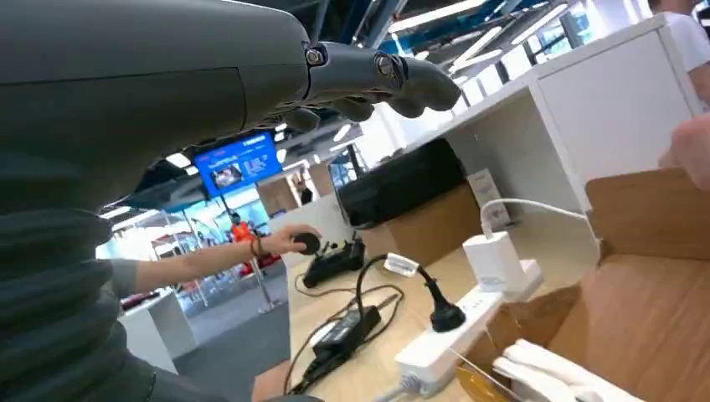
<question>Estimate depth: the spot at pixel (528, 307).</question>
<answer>26.9 cm.</answer>
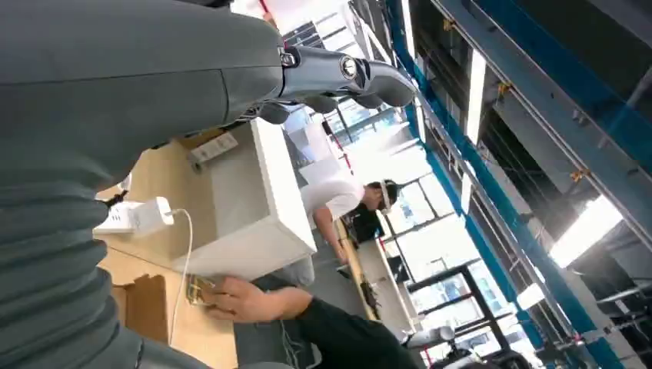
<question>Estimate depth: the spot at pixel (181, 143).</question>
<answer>92.2 cm.</answer>
